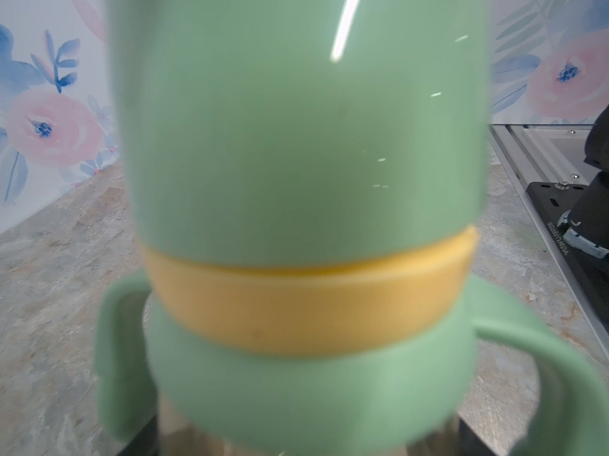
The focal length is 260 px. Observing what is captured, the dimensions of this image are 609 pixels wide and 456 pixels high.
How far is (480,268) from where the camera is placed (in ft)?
0.845

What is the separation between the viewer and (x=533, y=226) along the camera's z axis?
292 millimetres

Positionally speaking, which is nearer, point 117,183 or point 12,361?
point 12,361

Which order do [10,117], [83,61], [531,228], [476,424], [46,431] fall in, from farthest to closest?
[83,61] > [10,117] > [531,228] > [46,431] > [476,424]

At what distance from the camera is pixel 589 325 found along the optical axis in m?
0.206

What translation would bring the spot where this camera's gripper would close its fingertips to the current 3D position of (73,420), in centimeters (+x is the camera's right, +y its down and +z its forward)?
(-17.6, 8.5, 9.8)

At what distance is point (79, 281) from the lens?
0.295 meters

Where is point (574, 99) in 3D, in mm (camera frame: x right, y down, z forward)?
(449, -200, 421)

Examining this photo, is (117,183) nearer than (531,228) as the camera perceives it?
No

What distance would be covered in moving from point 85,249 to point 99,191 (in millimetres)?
150

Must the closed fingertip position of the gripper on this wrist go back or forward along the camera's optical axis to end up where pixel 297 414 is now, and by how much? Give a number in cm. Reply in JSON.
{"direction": "back", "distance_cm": 3.9}

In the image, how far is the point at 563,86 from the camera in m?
0.417

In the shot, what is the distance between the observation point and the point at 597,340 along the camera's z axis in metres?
0.198

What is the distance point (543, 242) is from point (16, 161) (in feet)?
2.442

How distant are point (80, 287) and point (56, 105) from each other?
370 millimetres

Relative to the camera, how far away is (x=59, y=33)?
0.457m

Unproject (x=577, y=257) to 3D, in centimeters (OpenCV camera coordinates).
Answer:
(26.5, 2.7, 24.4)

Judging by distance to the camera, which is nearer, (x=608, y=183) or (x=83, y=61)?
(x=608, y=183)

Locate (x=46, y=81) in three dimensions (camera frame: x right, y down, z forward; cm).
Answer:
(-44.1, -23.4, 44.5)

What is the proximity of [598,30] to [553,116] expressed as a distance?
11.4 centimetres

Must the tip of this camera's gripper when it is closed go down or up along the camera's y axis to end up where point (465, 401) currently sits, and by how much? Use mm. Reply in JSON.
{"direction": "down", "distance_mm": 64}

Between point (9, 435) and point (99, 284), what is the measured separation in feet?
0.431

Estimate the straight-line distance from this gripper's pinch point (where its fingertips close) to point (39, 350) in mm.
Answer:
291

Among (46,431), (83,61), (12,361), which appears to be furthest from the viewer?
(83,61)

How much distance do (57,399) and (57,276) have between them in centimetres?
15.6

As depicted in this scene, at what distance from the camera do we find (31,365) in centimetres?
22.7

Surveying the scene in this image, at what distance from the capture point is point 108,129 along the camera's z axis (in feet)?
1.797
